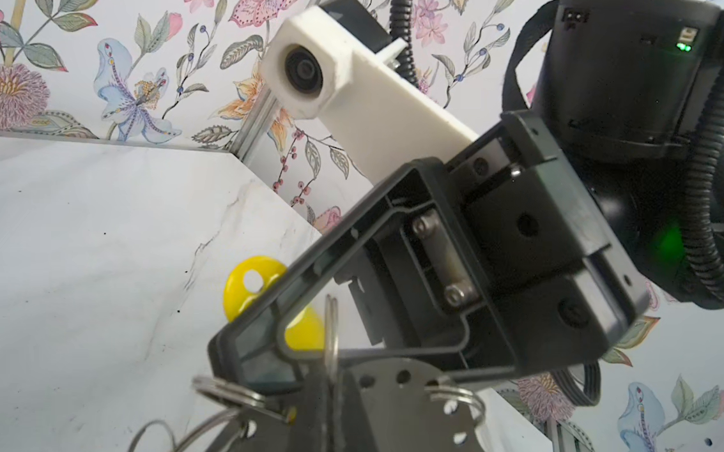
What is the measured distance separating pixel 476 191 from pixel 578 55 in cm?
8.1

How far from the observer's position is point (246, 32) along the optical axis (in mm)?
732

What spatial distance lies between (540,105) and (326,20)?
0.103m

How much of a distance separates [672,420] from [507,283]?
75.8cm

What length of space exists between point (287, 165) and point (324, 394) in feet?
2.776

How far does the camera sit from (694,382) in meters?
0.707

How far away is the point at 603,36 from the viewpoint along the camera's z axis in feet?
0.549

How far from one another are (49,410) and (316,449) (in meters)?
0.299

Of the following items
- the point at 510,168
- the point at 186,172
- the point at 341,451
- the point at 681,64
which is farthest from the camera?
the point at 186,172

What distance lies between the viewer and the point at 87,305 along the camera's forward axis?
0.365 metres

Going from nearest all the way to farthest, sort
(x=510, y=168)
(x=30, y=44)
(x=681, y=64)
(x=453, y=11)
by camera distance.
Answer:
(x=510, y=168) → (x=681, y=64) → (x=30, y=44) → (x=453, y=11)

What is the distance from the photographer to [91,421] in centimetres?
30.1

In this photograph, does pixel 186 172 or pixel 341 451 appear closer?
pixel 341 451

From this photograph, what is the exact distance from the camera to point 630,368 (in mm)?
733

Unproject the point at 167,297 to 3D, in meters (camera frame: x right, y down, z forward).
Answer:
(-0.195, 0.064, 0.432)

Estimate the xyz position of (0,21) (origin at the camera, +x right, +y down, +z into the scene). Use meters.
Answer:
(-0.396, -0.209, 0.417)

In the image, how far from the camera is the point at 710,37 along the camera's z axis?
15.9 centimetres

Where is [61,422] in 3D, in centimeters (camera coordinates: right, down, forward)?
(-19.6, 11.7, 28.8)

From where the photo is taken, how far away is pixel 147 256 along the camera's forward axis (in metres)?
0.459

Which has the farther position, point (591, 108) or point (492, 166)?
point (591, 108)

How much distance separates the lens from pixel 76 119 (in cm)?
56.7

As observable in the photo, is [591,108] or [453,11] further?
[453,11]

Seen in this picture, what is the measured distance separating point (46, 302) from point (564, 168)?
0.387 metres
